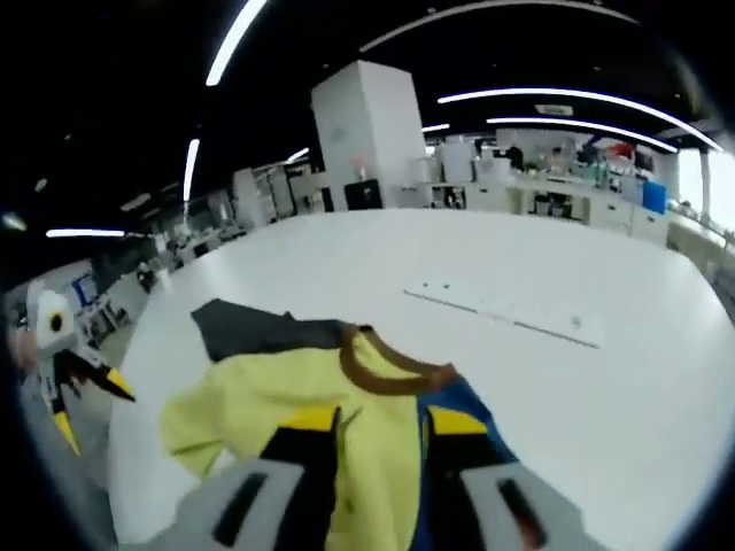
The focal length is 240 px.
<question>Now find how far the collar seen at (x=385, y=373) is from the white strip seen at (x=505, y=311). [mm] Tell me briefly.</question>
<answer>That's roughly 173 millimeters.</answer>
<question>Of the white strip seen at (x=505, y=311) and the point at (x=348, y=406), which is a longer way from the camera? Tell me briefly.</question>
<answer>I think the white strip seen at (x=505, y=311).</answer>
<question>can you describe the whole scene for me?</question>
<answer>a shirt with a yellow-green body, a brown collar, and dark grey and blue parts lies on a large white table, with a gripper's yellow-tipped fingers in front of it. another gripper with yellow tips is off to the left. behind the table there's a white pillar, cluttered counters and long bright lights on a dark ceiling.</answer>
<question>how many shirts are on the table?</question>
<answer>there's one shirt.</answer>
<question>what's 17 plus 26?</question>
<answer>it's 43.</answer>
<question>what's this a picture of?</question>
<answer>a wide-angle view of a gripper over a colorful shirt lying on a big white table in a lab-like room.</answer>
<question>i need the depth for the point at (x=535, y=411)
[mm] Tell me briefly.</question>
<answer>Estimated at 153 millimeters.</answer>
